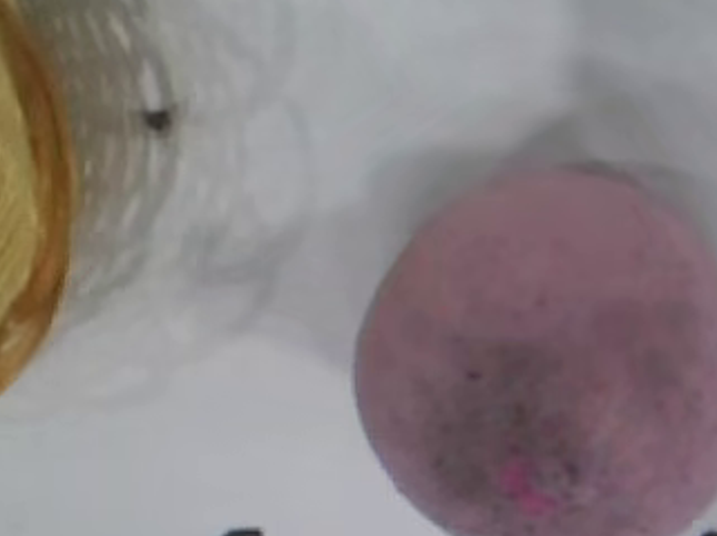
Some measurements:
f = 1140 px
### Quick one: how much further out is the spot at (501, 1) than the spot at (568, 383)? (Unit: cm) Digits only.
3.2

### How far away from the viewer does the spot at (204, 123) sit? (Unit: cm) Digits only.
21.4

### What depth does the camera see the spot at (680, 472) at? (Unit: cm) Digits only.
16.4

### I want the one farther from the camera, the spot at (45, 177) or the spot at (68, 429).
spot at (68, 429)

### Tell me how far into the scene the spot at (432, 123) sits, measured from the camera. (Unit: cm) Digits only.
20.2

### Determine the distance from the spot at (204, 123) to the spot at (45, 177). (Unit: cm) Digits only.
3.2

